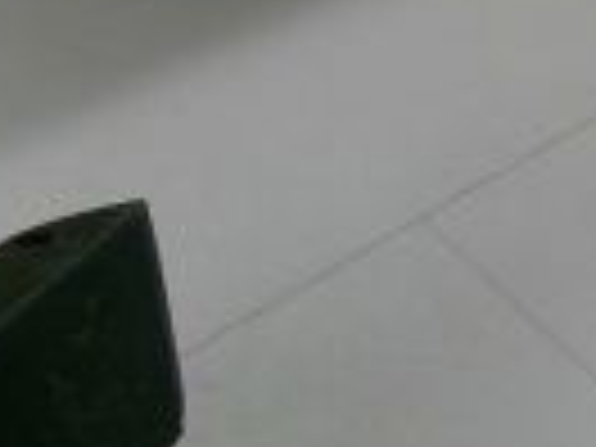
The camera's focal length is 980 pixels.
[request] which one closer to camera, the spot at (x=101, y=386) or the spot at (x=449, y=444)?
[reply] spot at (x=101, y=386)
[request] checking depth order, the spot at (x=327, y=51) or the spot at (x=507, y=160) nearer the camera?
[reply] spot at (x=507, y=160)
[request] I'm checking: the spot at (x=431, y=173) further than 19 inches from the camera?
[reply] Nope.
